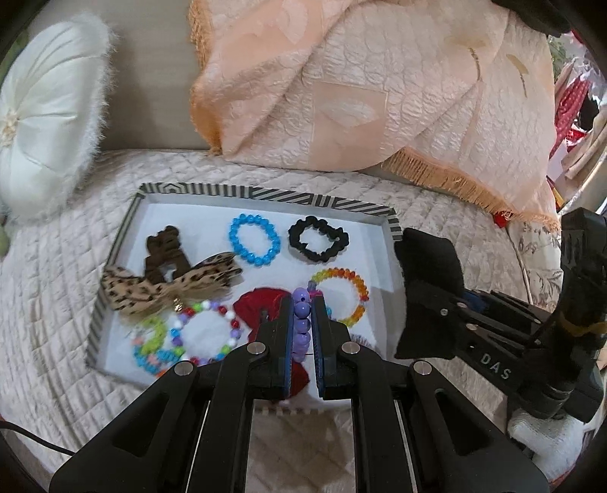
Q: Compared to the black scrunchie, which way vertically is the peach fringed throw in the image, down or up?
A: up
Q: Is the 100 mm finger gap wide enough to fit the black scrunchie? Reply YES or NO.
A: YES
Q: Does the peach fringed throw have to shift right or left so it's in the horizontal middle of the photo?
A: left
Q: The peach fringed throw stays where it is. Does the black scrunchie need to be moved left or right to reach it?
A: right
